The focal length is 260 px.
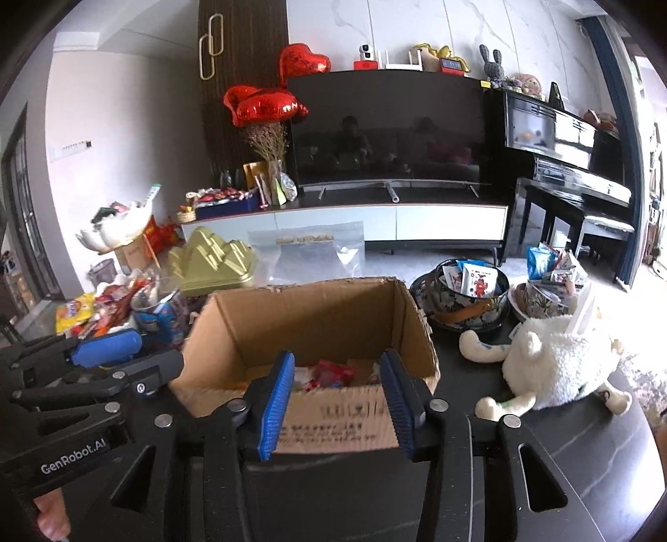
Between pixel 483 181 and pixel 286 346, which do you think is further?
pixel 483 181

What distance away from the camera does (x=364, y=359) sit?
365mm

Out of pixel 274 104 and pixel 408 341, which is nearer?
pixel 408 341

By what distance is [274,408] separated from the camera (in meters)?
0.085

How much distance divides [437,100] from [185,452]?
1.670m

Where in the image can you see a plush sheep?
(554, 362)

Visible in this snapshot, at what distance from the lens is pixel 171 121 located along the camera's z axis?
2102 millimetres

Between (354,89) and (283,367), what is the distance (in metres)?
1.542

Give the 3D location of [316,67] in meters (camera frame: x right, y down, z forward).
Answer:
(-0.120, -1.253, 1.062)

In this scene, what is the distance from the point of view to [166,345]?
1.143 ft

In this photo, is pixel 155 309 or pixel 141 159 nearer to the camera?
pixel 155 309

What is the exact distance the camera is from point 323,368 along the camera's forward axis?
33.9cm

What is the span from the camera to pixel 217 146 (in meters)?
1.431

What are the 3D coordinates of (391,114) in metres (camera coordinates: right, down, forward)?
(0.306, -0.989, 1.204)

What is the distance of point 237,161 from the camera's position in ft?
4.858

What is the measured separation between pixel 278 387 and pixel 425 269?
1420 millimetres

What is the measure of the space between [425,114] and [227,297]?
148.4cm

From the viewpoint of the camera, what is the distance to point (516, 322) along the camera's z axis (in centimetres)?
41.0
